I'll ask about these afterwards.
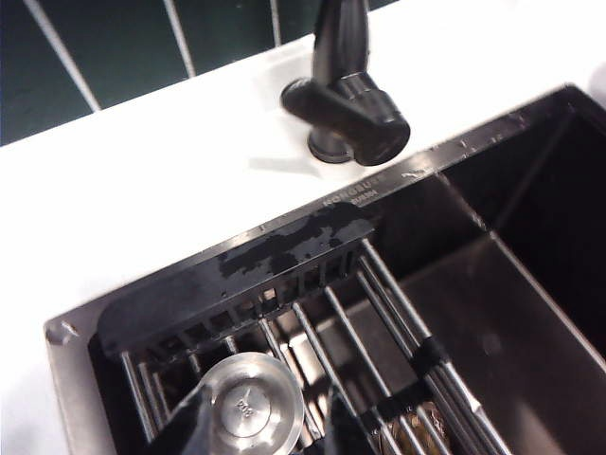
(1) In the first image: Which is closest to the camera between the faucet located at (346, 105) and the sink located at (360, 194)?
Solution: The faucet is the nearer one.
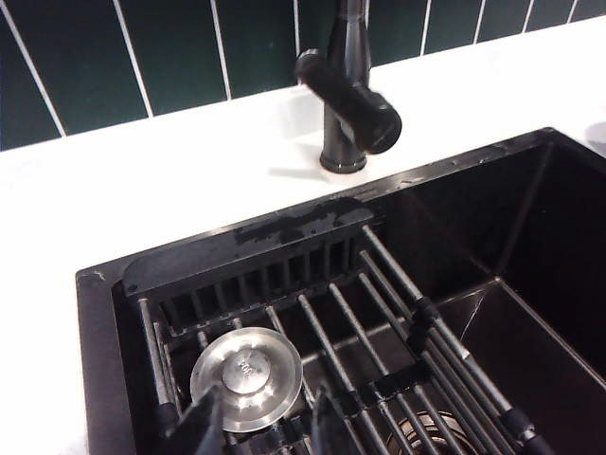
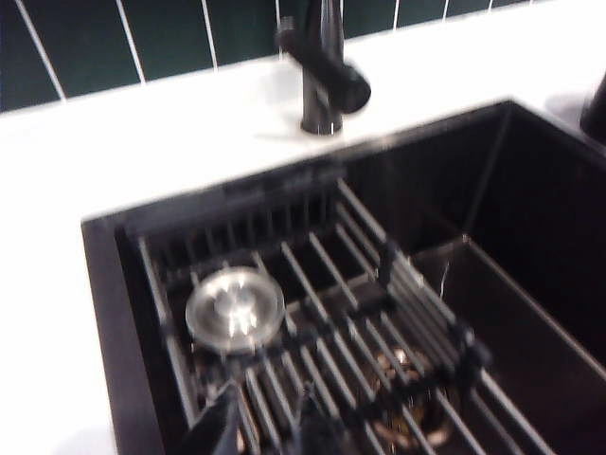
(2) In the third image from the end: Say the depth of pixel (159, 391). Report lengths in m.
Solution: Somewhere near 0.336m.
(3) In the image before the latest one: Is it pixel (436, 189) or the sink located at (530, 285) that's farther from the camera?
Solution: The sink located at (530, 285) is more distant.
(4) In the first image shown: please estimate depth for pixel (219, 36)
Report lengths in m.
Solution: About 0.334m from the camera.
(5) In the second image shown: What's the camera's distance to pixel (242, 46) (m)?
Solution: 0.410m.
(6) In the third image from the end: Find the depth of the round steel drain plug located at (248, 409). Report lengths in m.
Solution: I'd say 0.318m.
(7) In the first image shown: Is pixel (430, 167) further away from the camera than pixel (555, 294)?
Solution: Nope.
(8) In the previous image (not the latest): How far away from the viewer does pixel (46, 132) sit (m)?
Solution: It's roughly 0.383m from the lens.
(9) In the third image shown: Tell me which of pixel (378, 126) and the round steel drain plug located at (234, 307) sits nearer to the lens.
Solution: I'd say the round steel drain plug located at (234, 307).
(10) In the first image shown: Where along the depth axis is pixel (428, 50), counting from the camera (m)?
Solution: That's 0.451m.
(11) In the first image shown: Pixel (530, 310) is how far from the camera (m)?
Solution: I'd estimate 0.514m.
